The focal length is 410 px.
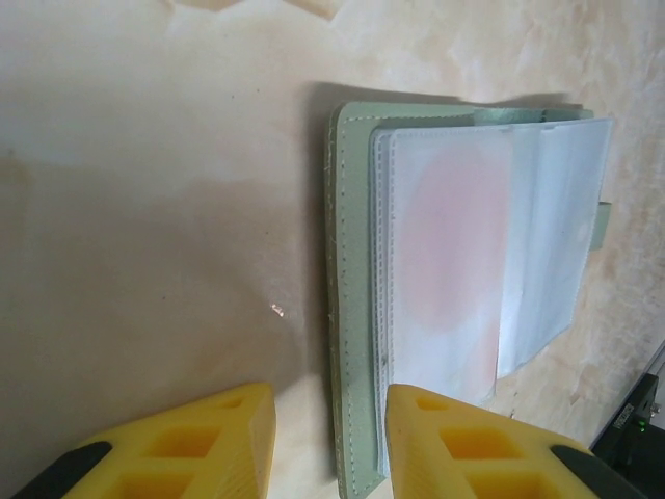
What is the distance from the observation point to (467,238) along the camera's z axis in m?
0.120

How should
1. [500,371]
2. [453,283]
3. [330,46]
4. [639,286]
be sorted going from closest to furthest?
[330,46] < [453,283] < [500,371] < [639,286]

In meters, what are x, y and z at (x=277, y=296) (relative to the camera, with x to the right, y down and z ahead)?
(-0.011, 0.010, 0.091)

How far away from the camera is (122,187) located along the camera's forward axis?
66mm

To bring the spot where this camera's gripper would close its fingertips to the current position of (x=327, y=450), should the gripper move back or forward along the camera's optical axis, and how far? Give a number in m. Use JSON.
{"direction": "forward", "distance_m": 0.018}

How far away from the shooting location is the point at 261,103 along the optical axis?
0.080m

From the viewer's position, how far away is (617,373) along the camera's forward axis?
0.329 metres

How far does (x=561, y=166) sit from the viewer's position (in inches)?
6.21

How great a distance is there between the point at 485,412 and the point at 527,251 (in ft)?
0.318

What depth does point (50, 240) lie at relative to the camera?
0.200ft

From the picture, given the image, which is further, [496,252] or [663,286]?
[663,286]

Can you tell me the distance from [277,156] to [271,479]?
0.254 ft

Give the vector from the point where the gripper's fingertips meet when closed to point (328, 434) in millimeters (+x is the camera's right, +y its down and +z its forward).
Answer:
(0, 15, 17)

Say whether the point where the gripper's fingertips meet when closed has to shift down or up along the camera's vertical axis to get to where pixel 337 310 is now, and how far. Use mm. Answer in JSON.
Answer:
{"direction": "up", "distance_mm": 21}

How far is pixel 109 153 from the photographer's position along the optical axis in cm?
6.4

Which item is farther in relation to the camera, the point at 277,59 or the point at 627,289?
the point at 627,289

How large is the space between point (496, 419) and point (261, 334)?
49 mm

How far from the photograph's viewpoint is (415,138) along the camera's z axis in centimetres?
9.7

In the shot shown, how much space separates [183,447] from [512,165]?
4.76 inches

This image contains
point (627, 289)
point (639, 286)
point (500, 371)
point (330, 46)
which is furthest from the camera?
point (639, 286)

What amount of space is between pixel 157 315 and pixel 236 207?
0.082 feet

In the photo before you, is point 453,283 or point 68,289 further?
point 453,283

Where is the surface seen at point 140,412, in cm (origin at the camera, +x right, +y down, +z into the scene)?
(-3.4, 2.9, 7.5)

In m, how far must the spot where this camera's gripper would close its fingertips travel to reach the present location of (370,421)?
0.021

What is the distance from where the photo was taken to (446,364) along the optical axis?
0.413ft

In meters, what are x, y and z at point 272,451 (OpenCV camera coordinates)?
(-0.012, 0.047, 0.095)

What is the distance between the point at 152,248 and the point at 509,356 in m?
0.147
